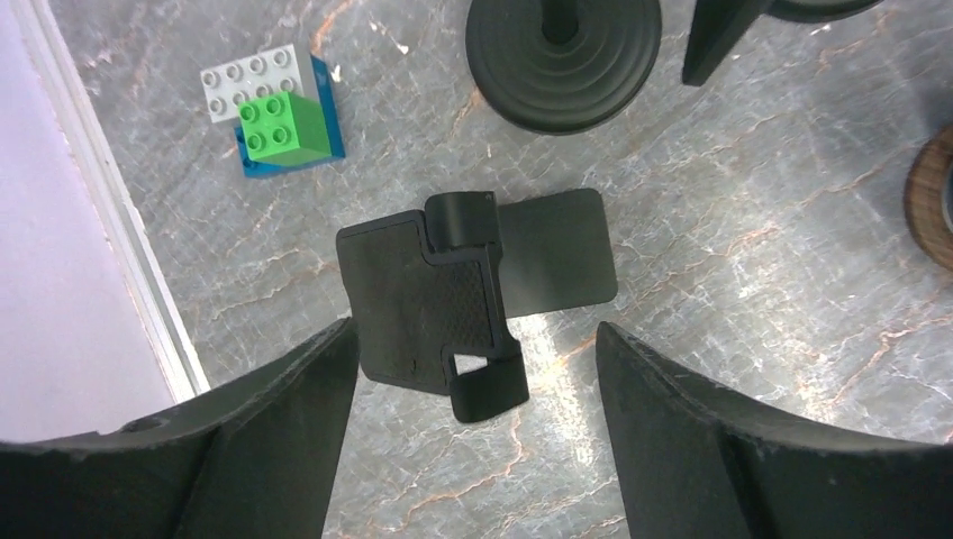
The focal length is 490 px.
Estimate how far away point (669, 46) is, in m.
0.278
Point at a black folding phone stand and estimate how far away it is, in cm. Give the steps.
Position in the image: (464, 263)
Opposite edges: (463, 192), (504, 410)
Size in pixels = sqrt((504 - 463)^2 + (410 - 192)^2) = 222 px
Real size ≈ 6.9 cm
Distance from the camera = focal length * real size / size in pixels = 490 * 6.9 / 222 = 15.2 cm
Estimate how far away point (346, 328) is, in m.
0.137
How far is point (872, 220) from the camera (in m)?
0.270
